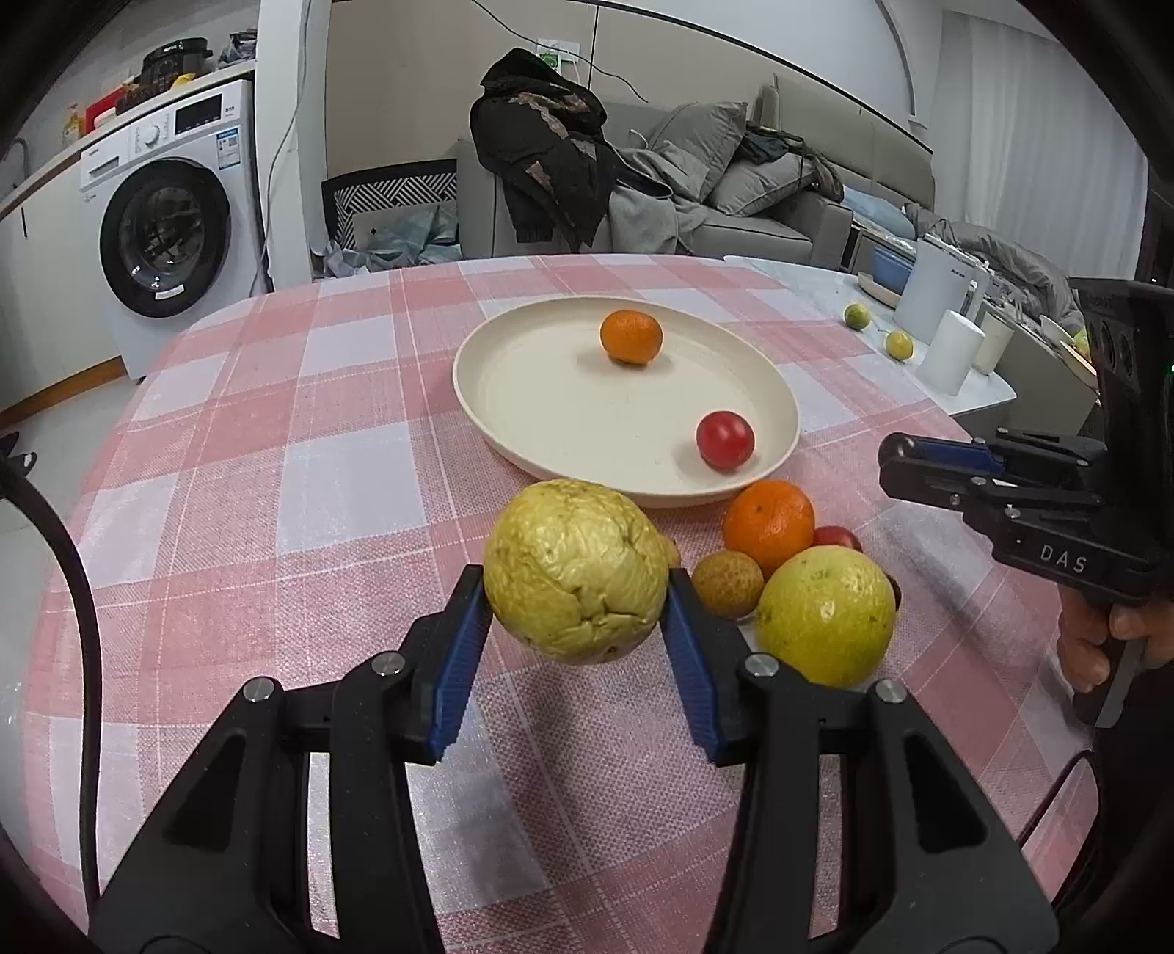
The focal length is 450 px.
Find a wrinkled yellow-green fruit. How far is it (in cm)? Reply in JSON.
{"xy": [577, 568], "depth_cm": 9.1}
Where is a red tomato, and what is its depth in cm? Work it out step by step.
Position in the image: (723, 432)
Edge pixels: (716, 412), (735, 468)
Apparent span = sqrt((735 - 716)^2 + (468 - 412)^2) = 59 px
Real span ≈ 2.9 cm
Depth = focal length * real span / apparent span = 450 * 2.9 / 59 = 22.1 cm
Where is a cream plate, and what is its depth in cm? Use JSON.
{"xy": [536, 379], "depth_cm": 26.6}
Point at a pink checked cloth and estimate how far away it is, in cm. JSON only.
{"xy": [295, 492], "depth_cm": 18.8}
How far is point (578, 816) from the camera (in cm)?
10.6
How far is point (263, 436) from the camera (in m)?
0.214
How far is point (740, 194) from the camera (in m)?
1.314
